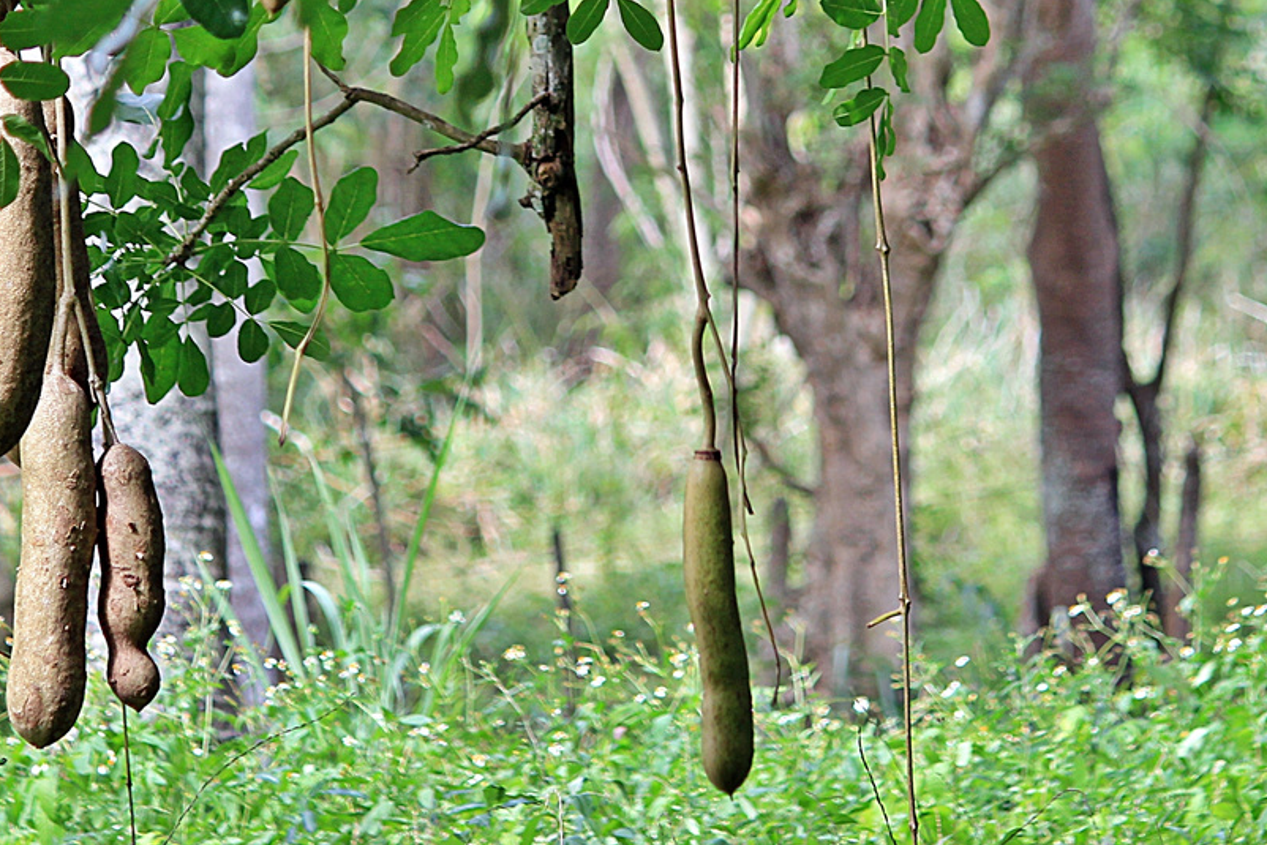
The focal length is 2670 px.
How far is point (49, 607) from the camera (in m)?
2.591
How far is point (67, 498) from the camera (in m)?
2.610
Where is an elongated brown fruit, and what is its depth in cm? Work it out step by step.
Pixel: (52, 548)
Edges: (43, 741), (68, 304)
Span in the image = sqrt((68 - 43)^2 + (741 - 304)^2) = 438 px
True span: about 42.6 cm
Depth = focal length * true span / span in the image = 2670 * 42.6 / 438 = 259.7 cm
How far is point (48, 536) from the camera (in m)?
2.601
